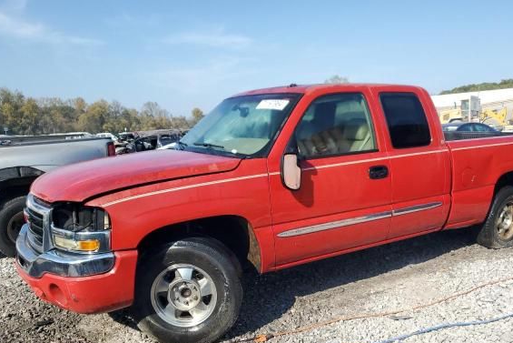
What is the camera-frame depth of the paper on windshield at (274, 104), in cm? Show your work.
Opposite edges: (257, 105), (287, 104)
Real size parallel to the image plane ≈ 27.5 cm
Apparent size = sqrt((287 - 257)^2 + (105 - 104)^2) = 30 px
Focal length ≈ 440 px
Distance from the camera = focal length * real size / apparent size = 440 * 27.5 / 30 = 403.3 cm
